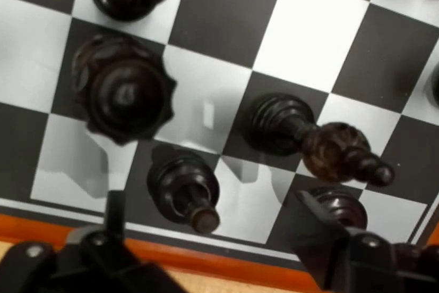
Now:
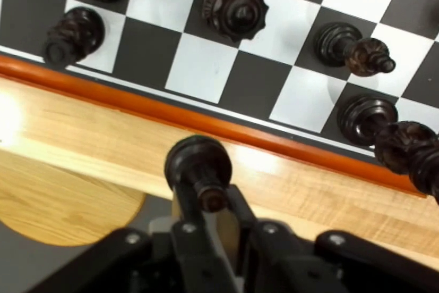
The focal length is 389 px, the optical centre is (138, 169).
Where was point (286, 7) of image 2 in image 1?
[204, 73]
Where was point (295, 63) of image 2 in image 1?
[224, 151]
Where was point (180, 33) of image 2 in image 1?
[45, 115]
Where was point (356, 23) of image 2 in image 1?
[302, 94]
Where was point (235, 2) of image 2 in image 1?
[115, 75]
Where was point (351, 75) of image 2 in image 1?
[300, 164]
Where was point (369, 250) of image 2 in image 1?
on the gripper
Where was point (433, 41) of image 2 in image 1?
[400, 115]
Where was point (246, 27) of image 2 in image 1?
[138, 121]
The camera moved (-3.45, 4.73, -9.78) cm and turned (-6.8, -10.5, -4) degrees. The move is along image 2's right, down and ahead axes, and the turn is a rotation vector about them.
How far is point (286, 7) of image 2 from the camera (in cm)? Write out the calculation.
Match in image 1: (204, 73)
Lens distortion: small
Without the rotation = (204, 73) rotated by (6.8, 10.5, 4) degrees = (294, 24)
Shift in y = 24 − 7 = 17 px
Pixels from centre = 24 − 169 = -145 px
Depth = (focal length × move down − pixels from centre × move ahead) / shift = (389 × 4.73 − (-145) × (-9.78)) / 17 = (1839.97 − 1418.1) / 17 = 421.87 / 17 = 24.8 cm
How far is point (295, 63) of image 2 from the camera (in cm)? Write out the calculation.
Match in image 1: (224, 151)
Lens distortion: small
Without the rotation = (224, 151) rotated by (6.8, 10.5, 4) degrees = (307, 111)
Shift in y = 111 − 63 = 48 px
Pixels from centre = 111 − 169 = -58 px
Depth = (focal length × move down − pixels from centre × move ahead) / shift = (389 × 4.73 − (-58) × (-9.78)) / 48 = (1839.97 − 567.24) / 48 = 1272.73 / 48 = 26.5 cm
